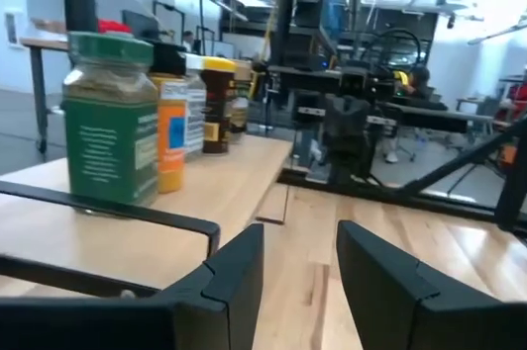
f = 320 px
Because of the black lid seen at (169,58), which side of the frame is the safe lane, right or left?
right
Dragging the green lid seen at (92,45) to the left in the image: away from the centre or toward the centre?
away from the centre
In a per-half count of items, which half's total, left or right, does the green lid seen at (92,45) not add to?
right
